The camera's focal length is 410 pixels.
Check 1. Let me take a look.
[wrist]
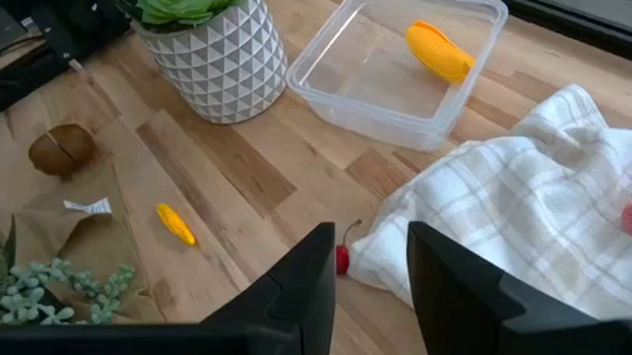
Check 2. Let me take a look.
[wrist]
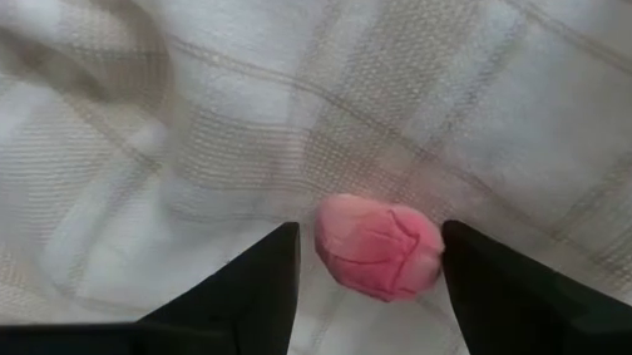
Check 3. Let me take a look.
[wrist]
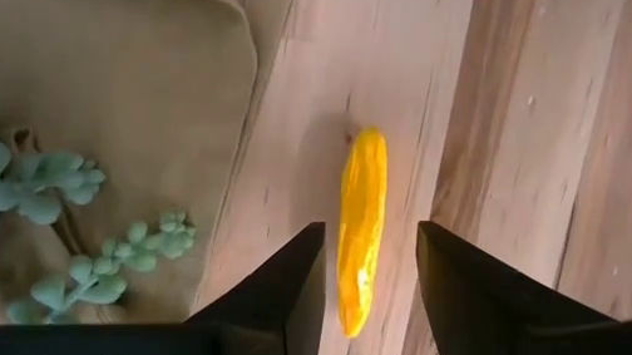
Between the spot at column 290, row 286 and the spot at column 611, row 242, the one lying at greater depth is the spot at column 611, row 242.
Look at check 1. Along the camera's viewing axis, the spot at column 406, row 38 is 42.6cm out.
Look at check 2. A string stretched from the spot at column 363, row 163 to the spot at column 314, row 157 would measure 1.3cm.
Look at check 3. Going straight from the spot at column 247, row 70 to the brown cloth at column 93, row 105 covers 5.2cm.
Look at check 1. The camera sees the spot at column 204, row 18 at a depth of 36.2cm.
